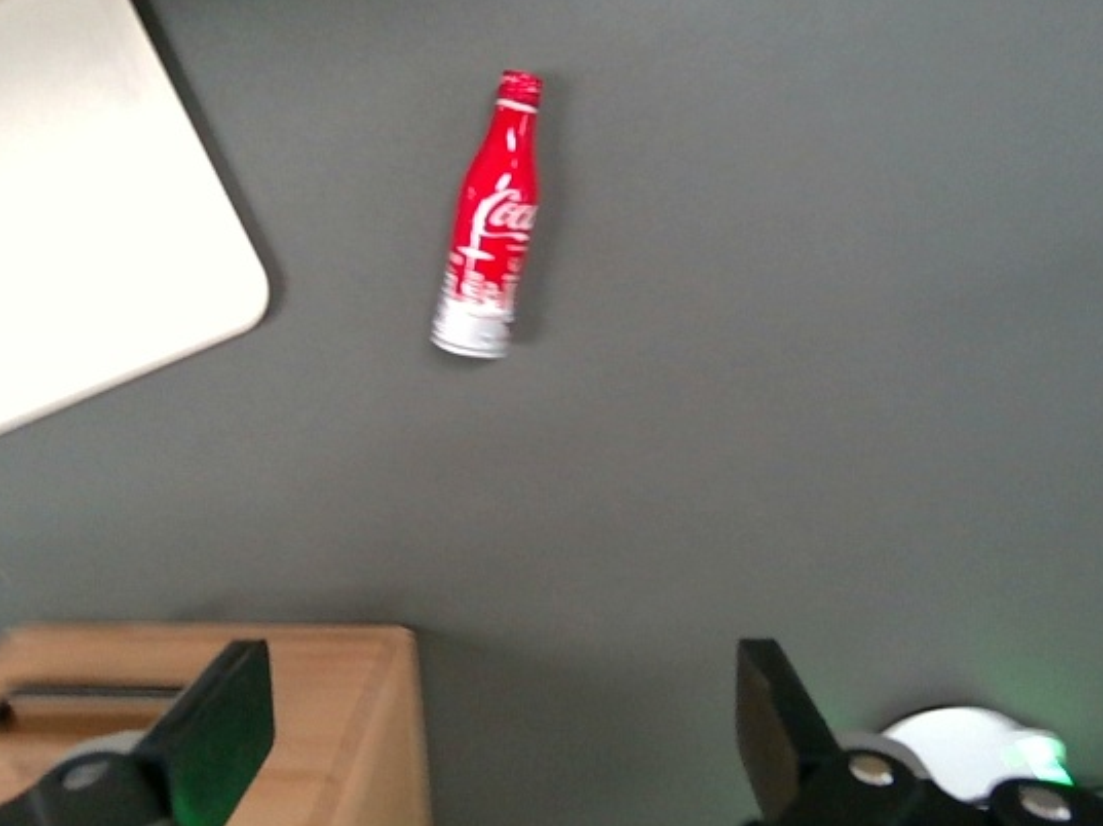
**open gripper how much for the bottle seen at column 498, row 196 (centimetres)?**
5.0 centimetres

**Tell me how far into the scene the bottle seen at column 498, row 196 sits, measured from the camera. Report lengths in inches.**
20.0 inches

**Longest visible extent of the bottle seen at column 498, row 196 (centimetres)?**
18.6 centimetres

